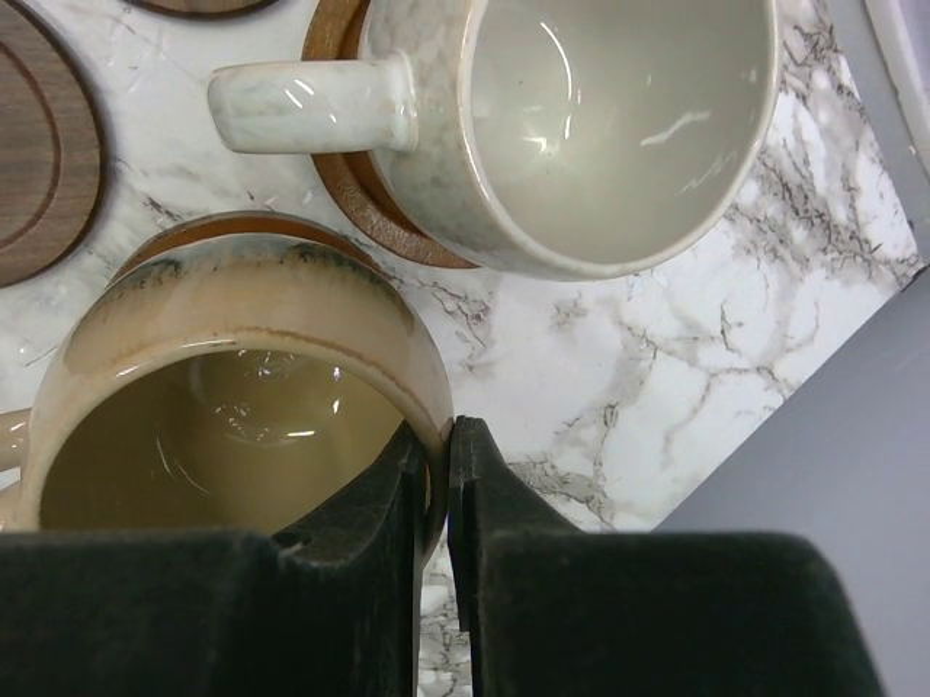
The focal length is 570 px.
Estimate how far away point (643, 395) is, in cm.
27.7
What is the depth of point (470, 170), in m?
0.111
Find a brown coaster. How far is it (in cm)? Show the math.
Pixel: (50, 134)
Edges: (51, 31), (51, 263)
Size in pixels = 263 - 31 = 232 px
Real size ≈ 6.4 cm
Distance = focal length · real size / size in pixels = 570 · 6.4 / 232 = 15.7 cm
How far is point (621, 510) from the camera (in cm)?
30.4
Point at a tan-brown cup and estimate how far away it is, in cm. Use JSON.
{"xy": [243, 371], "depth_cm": 17.0}
